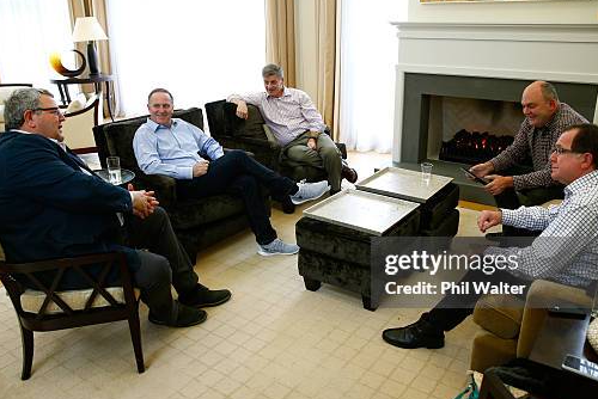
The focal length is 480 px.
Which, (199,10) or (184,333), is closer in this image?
(184,333)

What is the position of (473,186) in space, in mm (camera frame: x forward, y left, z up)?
(3713, -1351, 98)

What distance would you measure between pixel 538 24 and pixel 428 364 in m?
2.57

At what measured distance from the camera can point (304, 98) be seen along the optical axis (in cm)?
392

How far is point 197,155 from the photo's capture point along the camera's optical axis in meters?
3.17

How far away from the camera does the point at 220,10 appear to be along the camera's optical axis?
566 cm

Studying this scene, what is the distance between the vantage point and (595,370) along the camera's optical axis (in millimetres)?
1259

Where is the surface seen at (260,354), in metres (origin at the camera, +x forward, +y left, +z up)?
(2.14, 0.17, -0.68)

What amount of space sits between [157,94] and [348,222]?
58.1 inches

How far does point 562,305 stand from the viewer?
5.14 ft

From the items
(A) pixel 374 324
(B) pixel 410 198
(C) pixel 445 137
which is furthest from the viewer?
(C) pixel 445 137

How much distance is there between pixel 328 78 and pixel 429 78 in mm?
1274

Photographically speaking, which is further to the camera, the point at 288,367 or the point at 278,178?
the point at 278,178

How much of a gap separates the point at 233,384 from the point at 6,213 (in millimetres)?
1100

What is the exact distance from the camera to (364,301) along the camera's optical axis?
8.03 feet

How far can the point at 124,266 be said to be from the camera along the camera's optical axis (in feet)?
6.16

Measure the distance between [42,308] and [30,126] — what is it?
73 cm

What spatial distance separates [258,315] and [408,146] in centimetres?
242

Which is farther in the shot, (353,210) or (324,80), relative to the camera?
(324,80)

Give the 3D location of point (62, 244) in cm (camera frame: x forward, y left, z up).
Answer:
(190, 93, -18)

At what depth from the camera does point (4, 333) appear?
233 cm

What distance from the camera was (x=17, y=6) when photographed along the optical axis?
21.4ft

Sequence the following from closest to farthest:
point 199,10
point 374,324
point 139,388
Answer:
1. point 139,388
2. point 374,324
3. point 199,10
